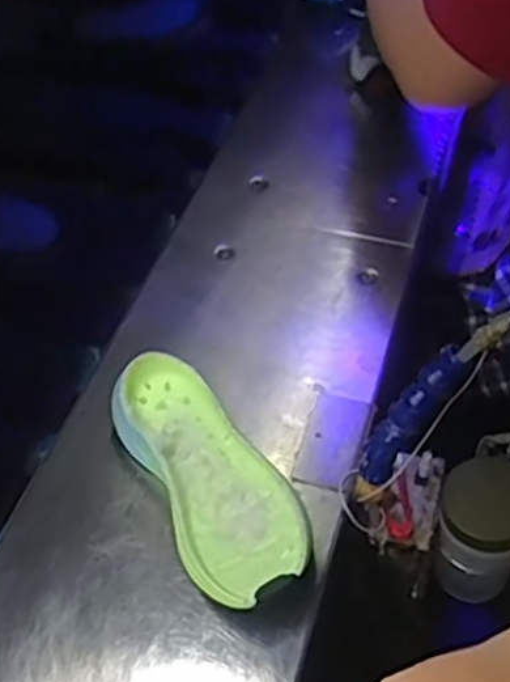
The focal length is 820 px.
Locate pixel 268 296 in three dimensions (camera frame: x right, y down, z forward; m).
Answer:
(0.013, -0.041, 0.755)

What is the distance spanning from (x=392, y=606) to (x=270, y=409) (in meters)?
0.23

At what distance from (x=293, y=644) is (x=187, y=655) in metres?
0.07

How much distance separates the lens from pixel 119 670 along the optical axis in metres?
0.53

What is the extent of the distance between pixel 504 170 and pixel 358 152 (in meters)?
0.25

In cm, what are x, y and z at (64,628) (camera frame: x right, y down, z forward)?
(-12.9, 19.5, 55.7)

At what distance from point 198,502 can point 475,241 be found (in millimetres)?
541

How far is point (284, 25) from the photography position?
112.4 cm

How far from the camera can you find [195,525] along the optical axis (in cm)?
57.8

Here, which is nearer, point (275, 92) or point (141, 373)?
point (141, 373)

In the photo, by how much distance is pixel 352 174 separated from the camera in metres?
0.89

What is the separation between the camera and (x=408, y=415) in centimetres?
54.1

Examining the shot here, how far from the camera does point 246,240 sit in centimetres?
80.6

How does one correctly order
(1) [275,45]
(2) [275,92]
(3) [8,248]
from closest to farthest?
(3) [8,248] < (2) [275,92] < (1) [275,45]

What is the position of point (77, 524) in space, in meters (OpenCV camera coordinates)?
(-0.131, 0.136, 0.610)

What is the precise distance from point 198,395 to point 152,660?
0.658 ft

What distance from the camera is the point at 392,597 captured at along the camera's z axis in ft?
2.44

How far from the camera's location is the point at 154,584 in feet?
1.87

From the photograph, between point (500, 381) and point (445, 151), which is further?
point (500, 381)

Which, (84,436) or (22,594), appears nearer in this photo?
(22,594)

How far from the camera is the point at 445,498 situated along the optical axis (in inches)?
24.65

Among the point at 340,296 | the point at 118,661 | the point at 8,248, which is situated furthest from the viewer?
the point at 8,248

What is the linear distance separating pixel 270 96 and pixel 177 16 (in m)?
0.16
